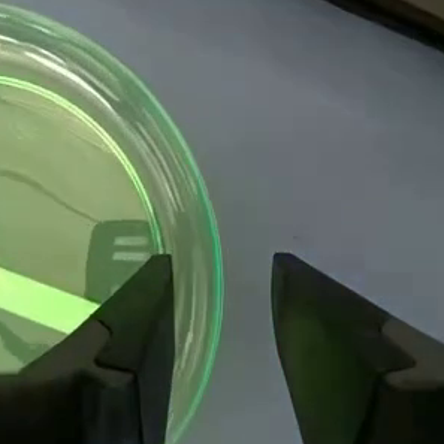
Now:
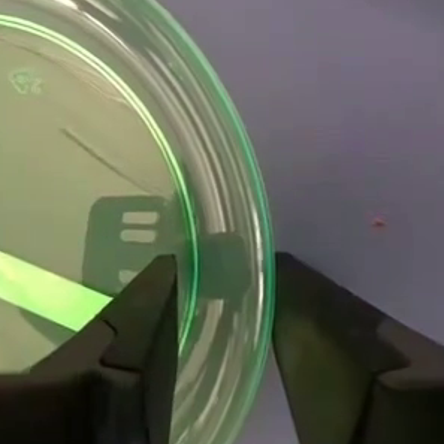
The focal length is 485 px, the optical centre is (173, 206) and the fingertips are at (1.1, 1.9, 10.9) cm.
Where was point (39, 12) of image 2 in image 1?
[39, 76]
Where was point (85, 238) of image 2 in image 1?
[87, 257]
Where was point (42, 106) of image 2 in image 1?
[36, 149]
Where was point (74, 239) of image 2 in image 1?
[75, 259]
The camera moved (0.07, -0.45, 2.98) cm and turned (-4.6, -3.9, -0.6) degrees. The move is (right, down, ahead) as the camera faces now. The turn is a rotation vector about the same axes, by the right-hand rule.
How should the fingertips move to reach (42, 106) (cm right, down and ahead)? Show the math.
In image 1: (36, 149)
Lens distortion: small
Corrected for the turn = (36, 149) rotated by (4.6, 3.9, 0.6) degrees = (70, 109)
Shift in x = 70 − 42 = 28 px
Pixels from centre = 70 − 173 = -103 px
Depth = (focal length × move right − pixels from centre × move ahead) ÷ shift = (485 × 0.07 − (-103) × 2.98) ÷ 28 = (33.95 − (-306.94)) ÷ 28 = 340.89 ÷ 28 = 12.2 cm
Right of the camera = (x − centre x) × depth ÷ focal length = (42 − 173) × 12.2 ÷ 485 = -3.3 cm
Down from the camera = (y − centre y) × depth ÷ focal length = (106 − 206) × 12.2 ÷ 485 = -2.5 cm
From the fingertips = (right, down, depth) − fingertips = (-3.3, -2.5, 12.2) − (1.1, 1.9, 10.9) = (-4.4, -4.4, 1.3) cm
Between the fingers? no
